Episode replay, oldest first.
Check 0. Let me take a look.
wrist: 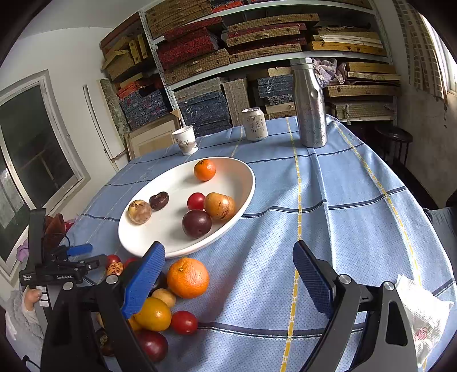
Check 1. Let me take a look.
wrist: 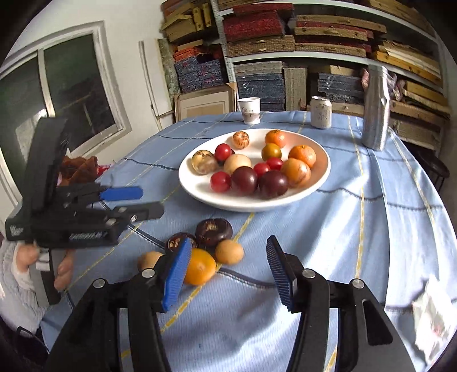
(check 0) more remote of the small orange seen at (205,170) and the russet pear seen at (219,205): the small orange
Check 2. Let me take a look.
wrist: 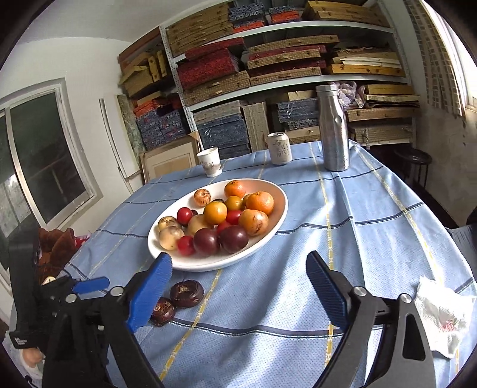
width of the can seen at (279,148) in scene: 0.066 m
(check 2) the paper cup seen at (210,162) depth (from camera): 0.570 m
